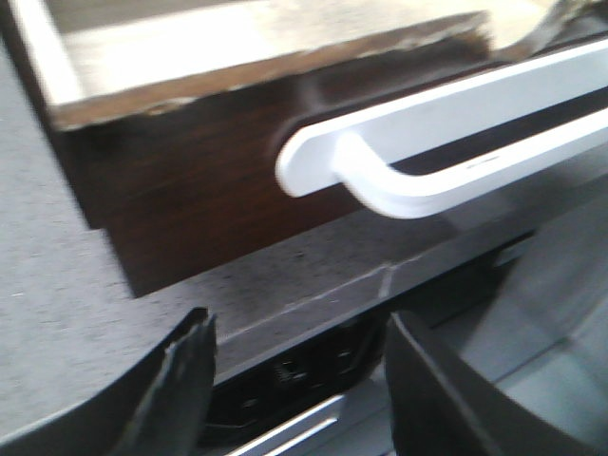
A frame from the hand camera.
> How far does the spot at (159,272) lie from the point of view of this shot?
A) 15 centimetres
B) 10 centimetres
C) 4 centimetres
D) 6 centimetres
A
> Give an estimate of the distance between the spot at (137,188) and the spot at (286,149). (in centimeters) Roughly is fine.
4 centimetres
> Kindly provide the distance between the spot at (159,272) and the spot at (346,34).
A) 42 centimetres
B) 13 centimetres
C) 29 centimetres
D) 20 centimetres
D
> how far away is the spot at (360,140) from the camera in this shot
A) 23 centimetres
B) 37 centimetres
C) 15 centimetres
D) 57 centimetres
C
